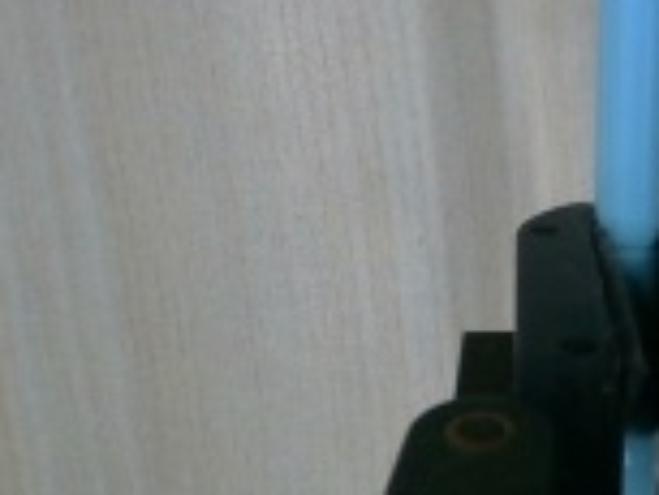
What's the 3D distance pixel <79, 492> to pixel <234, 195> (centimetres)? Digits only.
5.7
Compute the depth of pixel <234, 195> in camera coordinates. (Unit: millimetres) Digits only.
151
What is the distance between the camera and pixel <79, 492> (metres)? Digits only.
0.168
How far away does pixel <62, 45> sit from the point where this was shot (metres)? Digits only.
0.153
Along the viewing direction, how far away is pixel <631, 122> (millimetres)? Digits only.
82
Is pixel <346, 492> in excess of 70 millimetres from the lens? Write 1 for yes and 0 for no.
1
